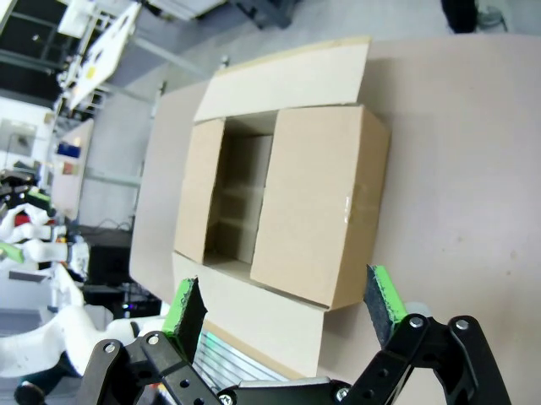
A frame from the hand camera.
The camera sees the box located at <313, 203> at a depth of 370 millimeters.
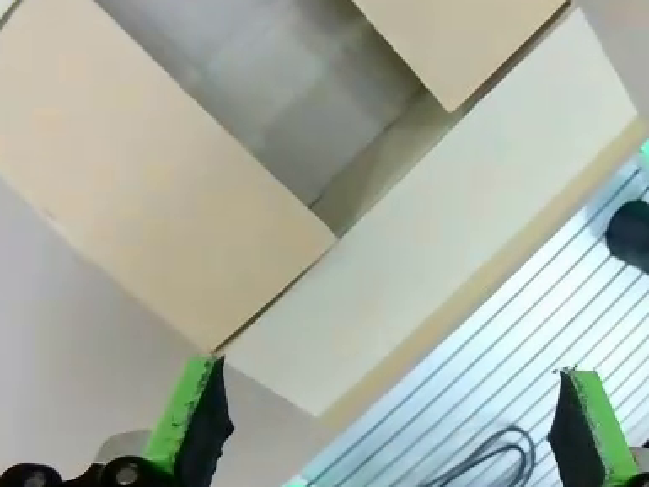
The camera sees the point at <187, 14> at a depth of 434 millimeters.
